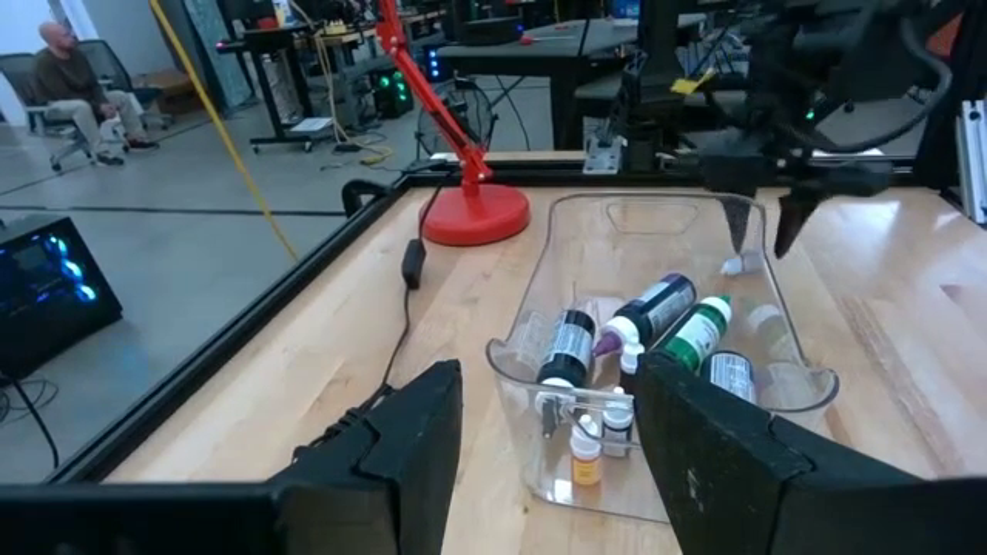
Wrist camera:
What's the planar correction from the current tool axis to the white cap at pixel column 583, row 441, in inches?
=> right 1.4 inches / down 4.6 inches
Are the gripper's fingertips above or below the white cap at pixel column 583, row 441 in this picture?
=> above
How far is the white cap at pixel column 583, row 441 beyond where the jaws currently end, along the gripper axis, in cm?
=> 12.8 centimetres
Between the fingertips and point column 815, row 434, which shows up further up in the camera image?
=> the fingertips
